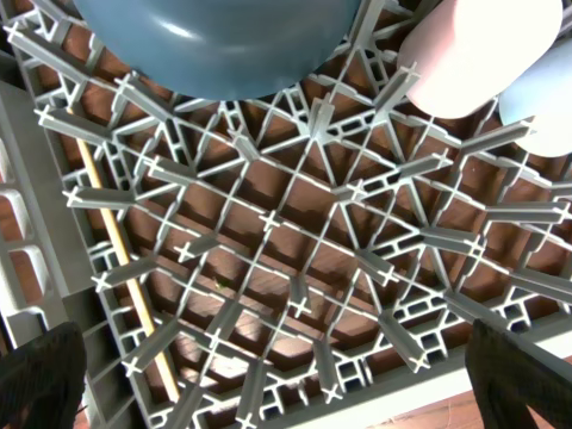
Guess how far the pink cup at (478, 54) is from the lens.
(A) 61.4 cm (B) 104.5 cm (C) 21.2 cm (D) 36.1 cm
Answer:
C
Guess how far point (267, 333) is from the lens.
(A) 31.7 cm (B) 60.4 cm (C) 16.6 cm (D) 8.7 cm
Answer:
A
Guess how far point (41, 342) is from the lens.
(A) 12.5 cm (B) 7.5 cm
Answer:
B
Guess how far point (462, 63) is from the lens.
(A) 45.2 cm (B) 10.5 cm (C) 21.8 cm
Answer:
C
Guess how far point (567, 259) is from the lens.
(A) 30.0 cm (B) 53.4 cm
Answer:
A
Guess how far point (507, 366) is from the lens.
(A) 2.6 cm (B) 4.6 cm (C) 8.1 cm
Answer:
C
